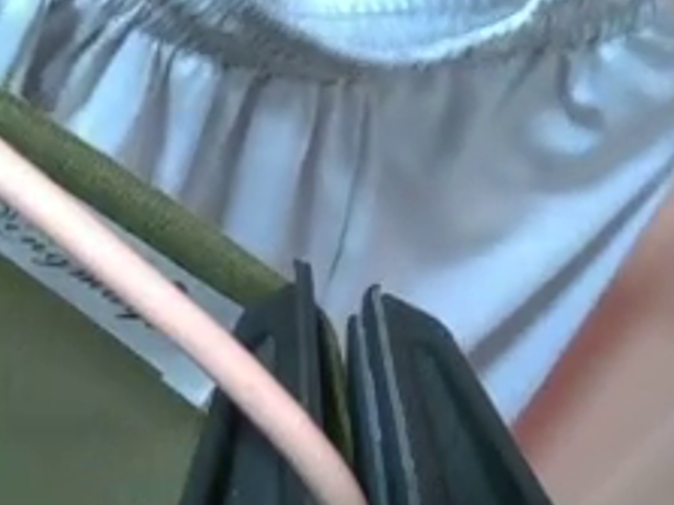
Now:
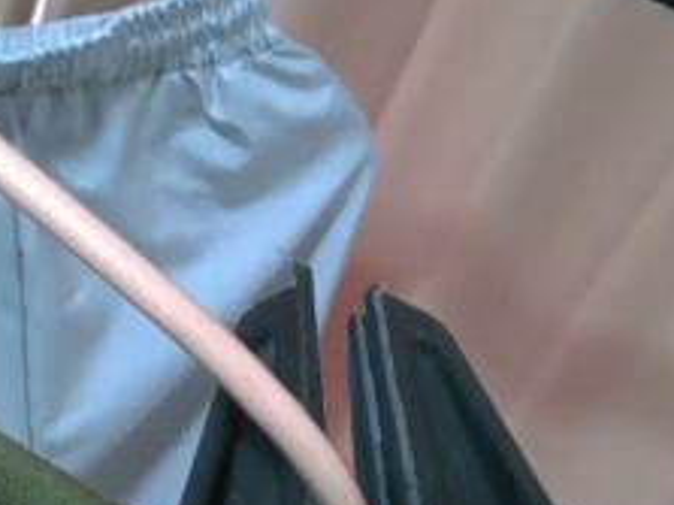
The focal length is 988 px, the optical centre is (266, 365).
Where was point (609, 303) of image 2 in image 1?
out of view
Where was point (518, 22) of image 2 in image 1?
out of view
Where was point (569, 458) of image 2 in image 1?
out of view
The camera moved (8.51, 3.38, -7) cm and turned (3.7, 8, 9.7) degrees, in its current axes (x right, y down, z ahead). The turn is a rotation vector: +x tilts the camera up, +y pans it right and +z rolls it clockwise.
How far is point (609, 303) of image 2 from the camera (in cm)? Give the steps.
Match in image 1: out of view, so can't triangulate
Depth ≈ 66.3 cm
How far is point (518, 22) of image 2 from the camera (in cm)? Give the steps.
Match in image 1: out of view, so can't triangulate
Depth ≈ 59.0 cm
